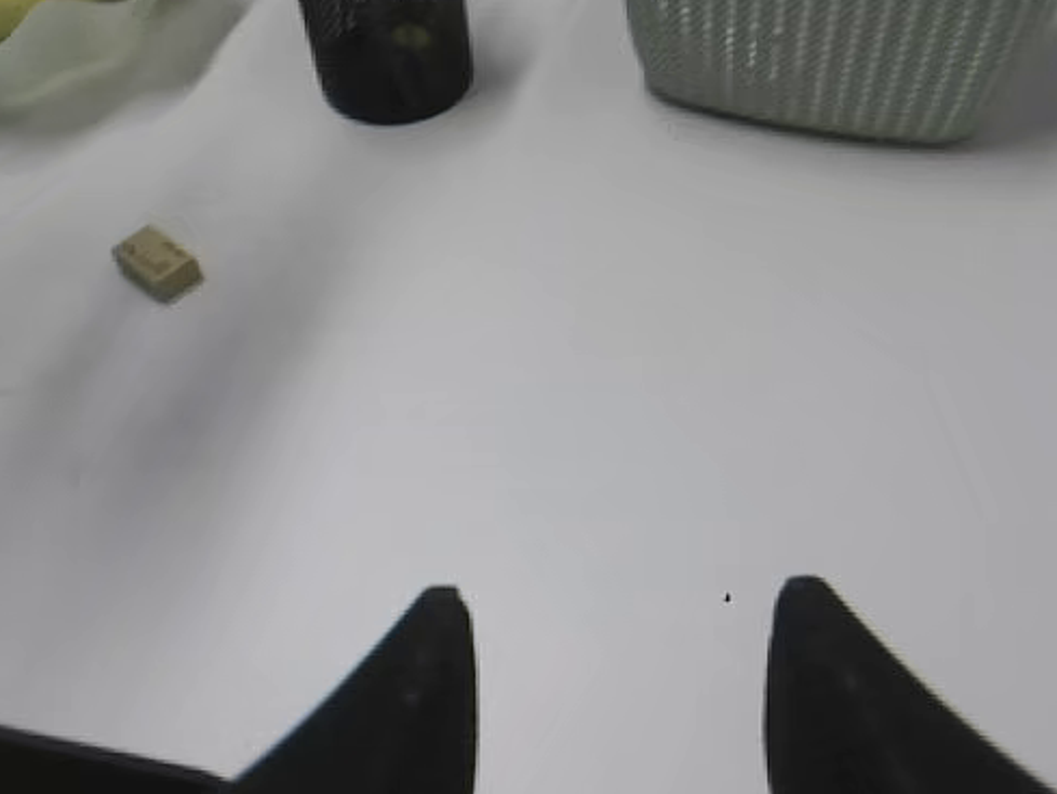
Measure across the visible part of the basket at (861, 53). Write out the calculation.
Physical size ≈ 16.3 cm
Edge pixels: (638, 55), (1017, 55)
Apparent size = 1017 - 638 = 379 px
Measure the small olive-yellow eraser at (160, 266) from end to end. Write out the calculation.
Physical size ≈ 3.1 cm
Edge pixels: (128, 241), (188, 288)
Apparent size = sqrt((188 - 128)^2 + (288 - 241)^2) = 76 px
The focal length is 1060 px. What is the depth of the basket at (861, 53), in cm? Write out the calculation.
Distance from the camera = focal length * physical size / apparent size = 1060 * 16.3 / 379 = 45.6 cm
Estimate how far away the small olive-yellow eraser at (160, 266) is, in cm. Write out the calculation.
Distance from the camera = focal length * physical size / apparent size = 1060 * 3.1 / 76 = 43.2 cm
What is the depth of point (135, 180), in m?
0.47
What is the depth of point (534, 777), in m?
0.32
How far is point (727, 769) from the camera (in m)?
0.32
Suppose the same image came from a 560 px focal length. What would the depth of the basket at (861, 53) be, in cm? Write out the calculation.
Distance from the camera = focal length * physical size / apparent size = 560 * 16.3 / 379 = 24.1 cm
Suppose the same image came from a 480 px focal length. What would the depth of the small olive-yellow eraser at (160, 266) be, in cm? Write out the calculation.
Distance from the camera = focal length * physical size / apparent size = 480 * 3.1 / 76 = 19.6 cm
